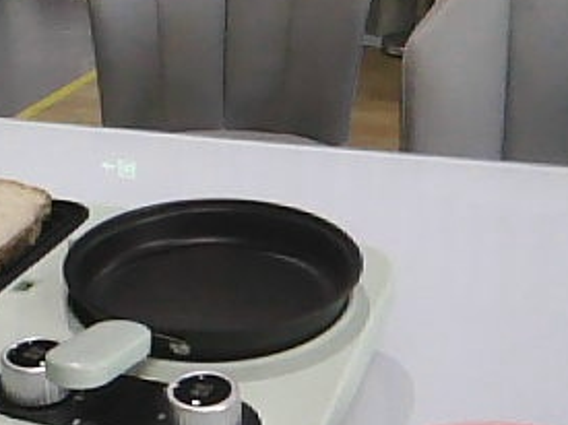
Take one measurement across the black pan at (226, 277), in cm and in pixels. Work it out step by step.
Actual size ≈ 15.6 cm
Opposite edges: (67, 280), (358, 280)
Size in the image = 358 - 67 = 291 px
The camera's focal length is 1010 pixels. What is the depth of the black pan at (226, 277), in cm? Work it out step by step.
Depth = focal length · actual size / size in the image = 1010 · 15.6 / 291 = 54.1 cm
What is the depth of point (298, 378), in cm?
47.9
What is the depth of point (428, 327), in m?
0.639
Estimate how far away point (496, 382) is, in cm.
57.9
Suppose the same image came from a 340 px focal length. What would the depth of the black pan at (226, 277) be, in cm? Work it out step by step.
Depth = focal length · actual size / size in the image = 340 · 15.6 / 291 = 18.2 cm
